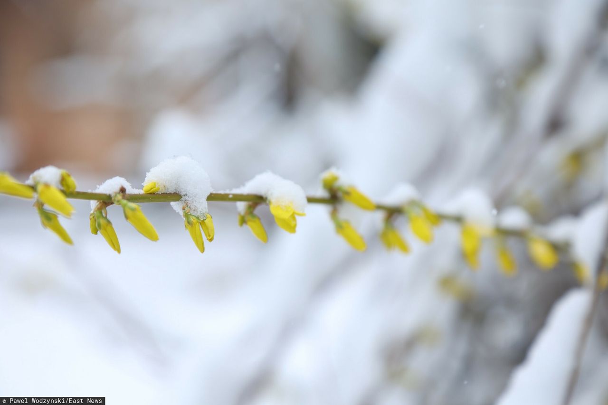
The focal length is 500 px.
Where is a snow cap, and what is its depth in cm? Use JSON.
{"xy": [183, 183], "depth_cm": 16.6}
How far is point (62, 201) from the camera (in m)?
0.151
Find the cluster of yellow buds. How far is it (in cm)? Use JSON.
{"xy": [350, 197], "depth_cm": 20.1}
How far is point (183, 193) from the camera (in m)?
0.164
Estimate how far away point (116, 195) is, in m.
0.158
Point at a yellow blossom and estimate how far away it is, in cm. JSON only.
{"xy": [471, 244], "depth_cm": 23.4}
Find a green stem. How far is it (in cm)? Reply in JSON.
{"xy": [260, 198], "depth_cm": 18.2}
